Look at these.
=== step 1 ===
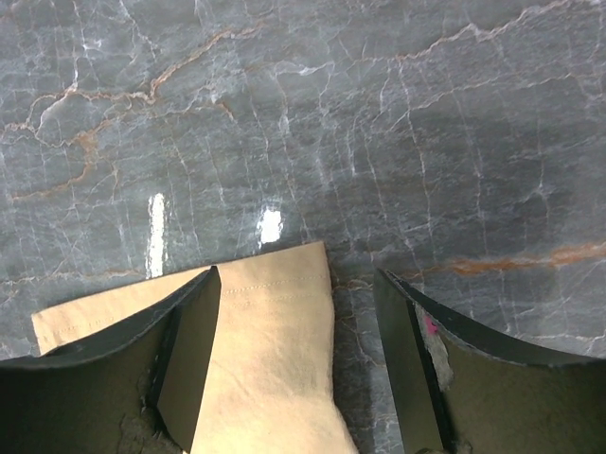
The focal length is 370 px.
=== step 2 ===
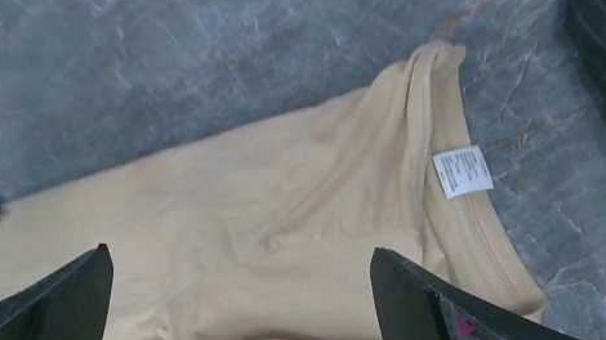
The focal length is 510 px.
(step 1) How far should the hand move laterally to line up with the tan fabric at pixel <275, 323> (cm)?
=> About 1.0cm to the left.
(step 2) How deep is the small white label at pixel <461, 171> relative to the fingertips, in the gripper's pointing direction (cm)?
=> The small white label at pixel <461, 171> is 13.4cm ahead.
